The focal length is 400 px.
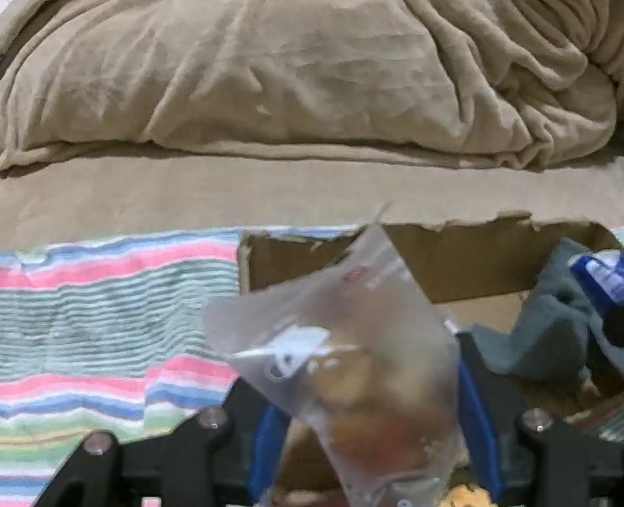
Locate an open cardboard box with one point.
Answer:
(322, 263)

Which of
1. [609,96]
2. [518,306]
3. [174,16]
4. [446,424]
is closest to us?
[446,424]

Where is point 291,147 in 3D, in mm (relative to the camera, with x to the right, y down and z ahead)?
(-23, -109, 406)

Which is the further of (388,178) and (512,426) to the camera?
(388,178)

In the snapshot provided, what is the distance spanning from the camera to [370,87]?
14.69 inches

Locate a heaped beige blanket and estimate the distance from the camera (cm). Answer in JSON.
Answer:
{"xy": [309, 38], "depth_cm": 35.0}

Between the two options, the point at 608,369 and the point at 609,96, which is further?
the point at 609,96

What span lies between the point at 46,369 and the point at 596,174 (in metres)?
0.707

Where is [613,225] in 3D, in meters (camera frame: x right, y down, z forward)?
(0.383, -0.035, 0.406)

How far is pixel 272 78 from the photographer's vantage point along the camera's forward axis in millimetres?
357

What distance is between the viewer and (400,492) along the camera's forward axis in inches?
3.54

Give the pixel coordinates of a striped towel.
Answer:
(15, 345)

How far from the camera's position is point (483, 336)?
0.230 meters

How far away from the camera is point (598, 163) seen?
1.739ft

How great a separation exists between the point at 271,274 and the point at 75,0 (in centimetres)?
45.5

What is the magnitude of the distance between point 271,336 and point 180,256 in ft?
0.595

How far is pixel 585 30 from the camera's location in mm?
373

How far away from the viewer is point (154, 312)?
23.5 centimetres

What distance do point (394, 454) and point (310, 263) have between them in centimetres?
13.0

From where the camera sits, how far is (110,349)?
0.741 ft
